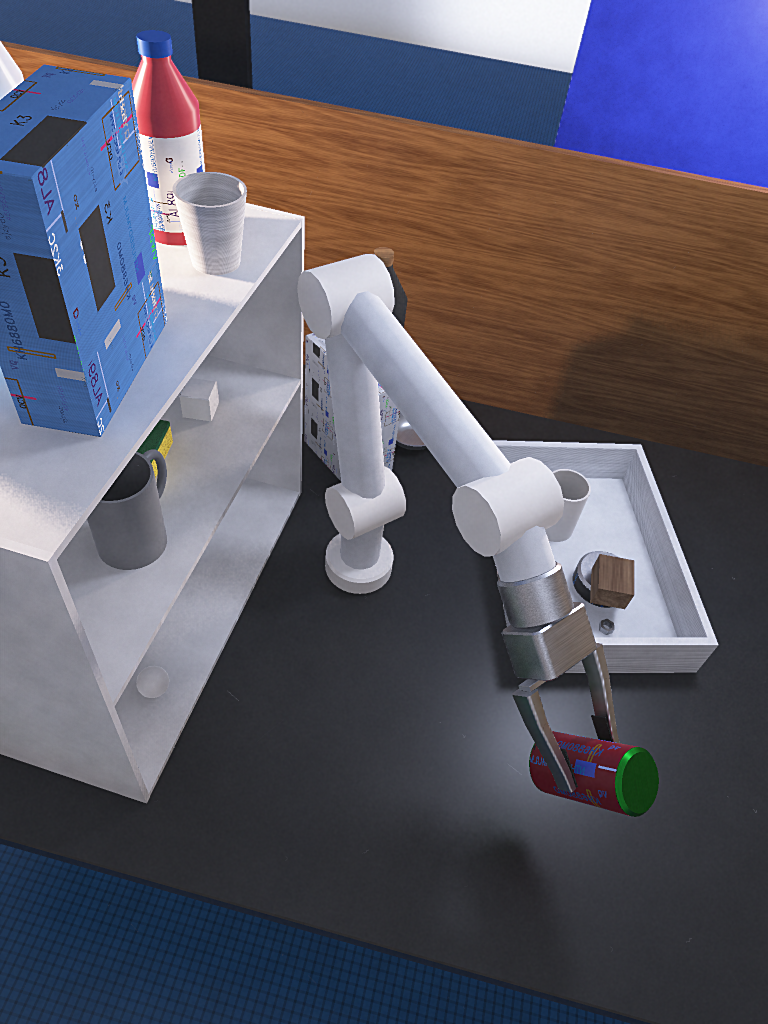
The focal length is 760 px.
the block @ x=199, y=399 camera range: 94.1 centimeters
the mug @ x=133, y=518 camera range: 75.5 centimeters
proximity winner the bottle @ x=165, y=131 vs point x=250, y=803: the bottle @ x=165, y=131
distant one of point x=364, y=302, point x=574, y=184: point x=574, y=184
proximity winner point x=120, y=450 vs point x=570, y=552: point x=120, y=450
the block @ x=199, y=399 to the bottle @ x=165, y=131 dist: 31.4 centimeters
